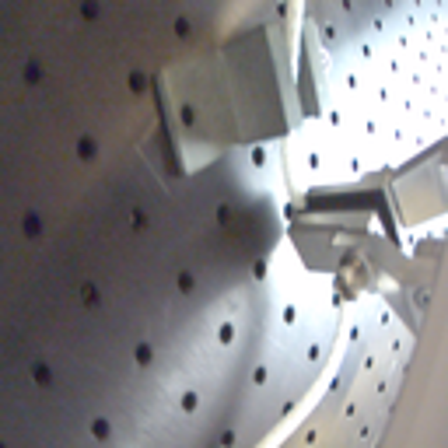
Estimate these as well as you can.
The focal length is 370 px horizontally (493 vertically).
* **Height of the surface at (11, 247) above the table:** 0 centimeters
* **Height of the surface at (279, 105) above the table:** 3 centimeters
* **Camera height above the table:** 11 centimeters
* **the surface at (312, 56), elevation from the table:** 3 centimeters
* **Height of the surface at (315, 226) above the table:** 3 centimeters
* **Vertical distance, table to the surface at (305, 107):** 2 centimeters
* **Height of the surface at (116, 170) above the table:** 0 centimeters
